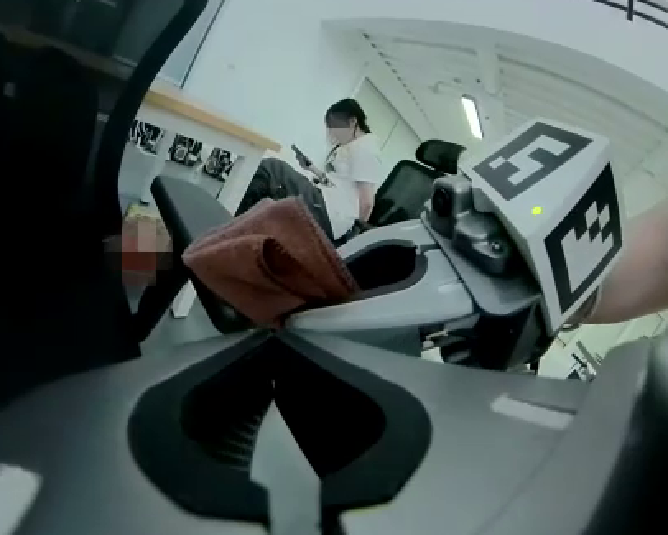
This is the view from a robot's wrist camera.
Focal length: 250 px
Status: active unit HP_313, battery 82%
(1) Say how far the surface at [227, 63] is from the cloth at [269, 262].
Solution: 298.8 centimeters
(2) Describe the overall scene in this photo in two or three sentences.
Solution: A gripper's jaws are in the foreground, and a reddish-brown cloth lies near another gripper-like device covered in black-and-white patterns. Behind them, someone in a white top sits in a bright, white-walled room holding a dark handheld object. A table with a wooden edge stands on the left, and part of an arm shows at the right edge.
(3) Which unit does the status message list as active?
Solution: The active unit is HP_313.
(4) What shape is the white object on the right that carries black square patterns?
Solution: It is roughly cube-shaped, like a box.
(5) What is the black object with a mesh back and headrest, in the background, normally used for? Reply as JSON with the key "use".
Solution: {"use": "sitting on"}
(6) in the picture how much farther away the surface at [316, 99] is than the surface at [430, 328]
Solution: 282.0 centimeters
(7) Can you tell how far the cloth at [269, 262] is from the camera?
Solution: 13.4 centimeters
